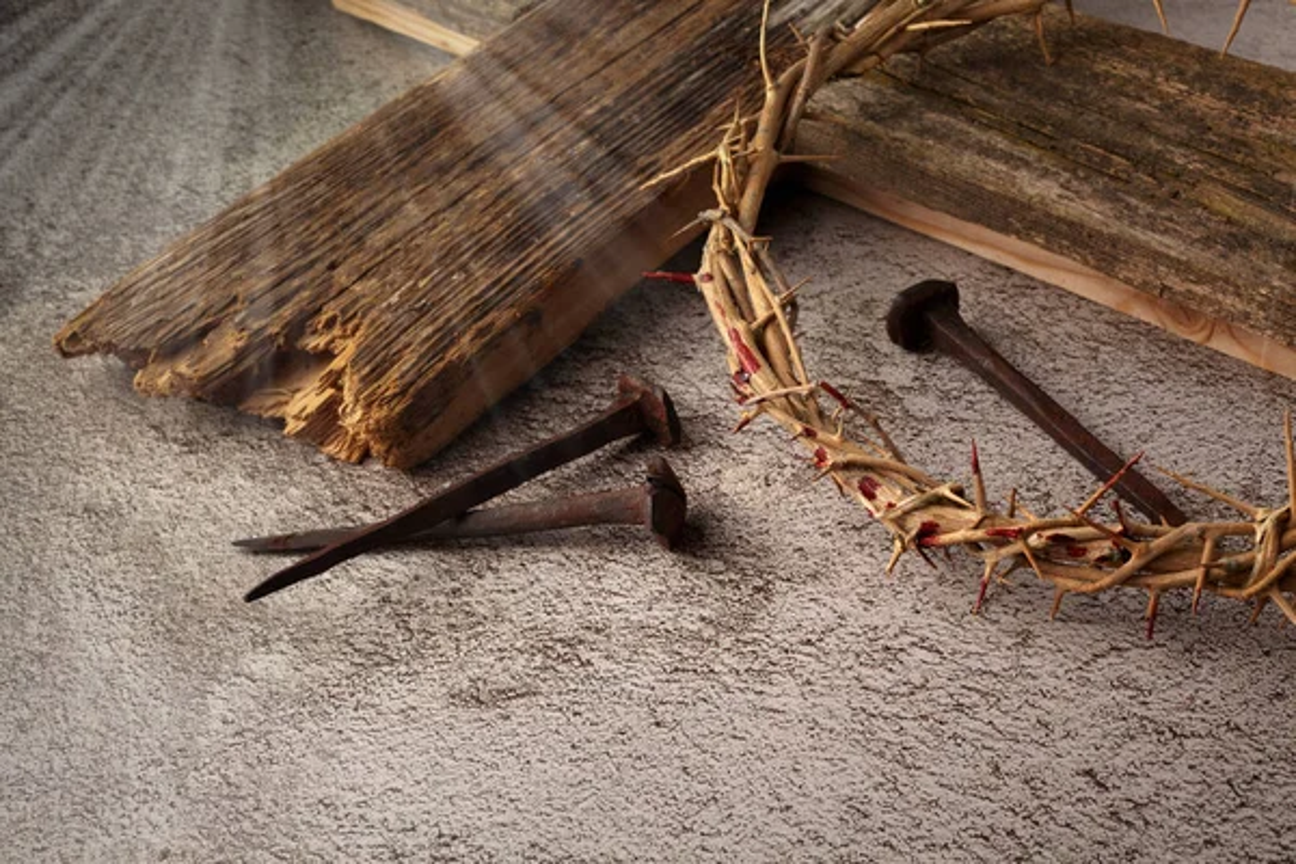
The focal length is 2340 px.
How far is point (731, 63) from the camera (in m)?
0.977
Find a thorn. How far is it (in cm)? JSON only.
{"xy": [1210, 493], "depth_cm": 66.4}
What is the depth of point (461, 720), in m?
0.767
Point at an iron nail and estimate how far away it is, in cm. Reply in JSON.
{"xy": [532, 517], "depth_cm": 80.8}
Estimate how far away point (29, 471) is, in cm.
89.2
